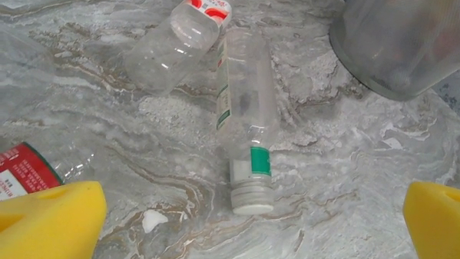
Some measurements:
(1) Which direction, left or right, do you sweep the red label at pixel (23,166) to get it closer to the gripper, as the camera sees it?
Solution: right
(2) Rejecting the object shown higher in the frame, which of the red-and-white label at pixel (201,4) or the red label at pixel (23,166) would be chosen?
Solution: the red label
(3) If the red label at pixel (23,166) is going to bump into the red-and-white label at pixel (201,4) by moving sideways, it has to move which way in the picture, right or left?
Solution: right
